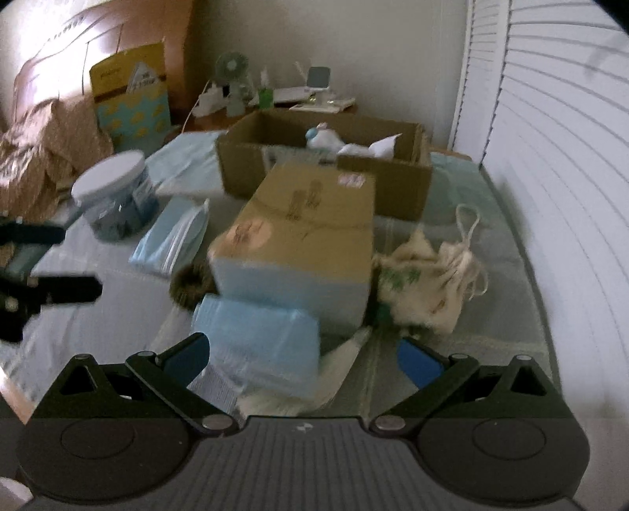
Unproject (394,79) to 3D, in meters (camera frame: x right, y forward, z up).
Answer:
(0.291, 0.777, 0.624)

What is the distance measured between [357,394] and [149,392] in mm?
134

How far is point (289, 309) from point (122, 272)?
189 millimetres

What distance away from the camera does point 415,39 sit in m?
0.656

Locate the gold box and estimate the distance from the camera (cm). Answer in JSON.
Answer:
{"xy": [302, 243], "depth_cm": 17.5}

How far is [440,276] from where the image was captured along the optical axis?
7.66 inches

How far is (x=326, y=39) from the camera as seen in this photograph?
0.733 meters

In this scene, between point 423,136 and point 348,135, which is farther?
point 348,135

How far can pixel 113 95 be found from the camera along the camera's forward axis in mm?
620

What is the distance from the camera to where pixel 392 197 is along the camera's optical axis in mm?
272

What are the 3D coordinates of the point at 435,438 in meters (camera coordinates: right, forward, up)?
(0.026, 0.048, -0.034)

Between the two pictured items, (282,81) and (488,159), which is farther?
(282,81)

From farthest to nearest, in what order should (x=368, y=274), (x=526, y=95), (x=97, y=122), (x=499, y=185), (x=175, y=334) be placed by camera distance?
(x=97, y=122), (x=499, y=185), (x=526, y=95), (x=175, y=334), (x=368, y=274)

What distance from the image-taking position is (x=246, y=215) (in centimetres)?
19.8

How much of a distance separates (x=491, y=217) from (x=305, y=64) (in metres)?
0.846

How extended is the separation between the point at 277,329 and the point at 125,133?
2.958ft

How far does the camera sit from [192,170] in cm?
39.2

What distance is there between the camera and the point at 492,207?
1.009 feet

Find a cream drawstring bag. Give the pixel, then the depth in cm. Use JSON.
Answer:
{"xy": [429, 283], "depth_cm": 19.3}
